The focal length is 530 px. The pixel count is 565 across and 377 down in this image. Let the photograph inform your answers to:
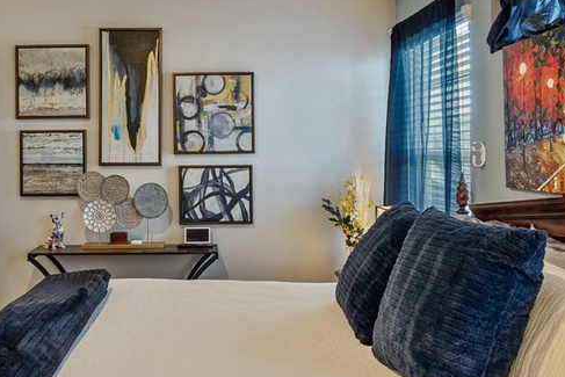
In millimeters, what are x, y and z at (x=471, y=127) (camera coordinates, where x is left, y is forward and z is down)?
(-880, 2755, -307)

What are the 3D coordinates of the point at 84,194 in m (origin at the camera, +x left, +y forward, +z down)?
(1.33, 3.36, 0.04)

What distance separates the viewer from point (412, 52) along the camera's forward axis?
3.32 m

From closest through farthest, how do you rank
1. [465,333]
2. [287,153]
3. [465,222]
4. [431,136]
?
[465,333] → [465,222] → [431,136] → [287,153]

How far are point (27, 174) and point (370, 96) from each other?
7.85 feet

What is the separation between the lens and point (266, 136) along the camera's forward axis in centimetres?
364

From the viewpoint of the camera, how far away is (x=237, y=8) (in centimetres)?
356

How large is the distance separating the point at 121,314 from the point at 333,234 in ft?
6.83

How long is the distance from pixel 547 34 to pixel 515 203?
2.15 feet

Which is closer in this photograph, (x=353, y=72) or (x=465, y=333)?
(x=465, y=333)

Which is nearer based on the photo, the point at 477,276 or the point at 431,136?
the point at 477,276

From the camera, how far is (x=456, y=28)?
2.86 metres

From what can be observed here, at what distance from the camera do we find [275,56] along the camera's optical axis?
3622 millimetres

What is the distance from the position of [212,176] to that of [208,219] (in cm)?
29

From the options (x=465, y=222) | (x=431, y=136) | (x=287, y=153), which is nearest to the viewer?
(x=465, y=222)

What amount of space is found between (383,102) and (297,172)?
75 cm

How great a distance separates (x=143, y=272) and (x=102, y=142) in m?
0.93

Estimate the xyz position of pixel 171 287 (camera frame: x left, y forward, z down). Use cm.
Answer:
(49, 228, 43)

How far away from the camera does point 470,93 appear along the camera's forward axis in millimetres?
2755

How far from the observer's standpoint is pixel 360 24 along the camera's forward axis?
371 cm

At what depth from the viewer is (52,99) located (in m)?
3.33

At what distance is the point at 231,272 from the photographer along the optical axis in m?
3.65

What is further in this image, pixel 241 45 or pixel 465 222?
pixel 241 45
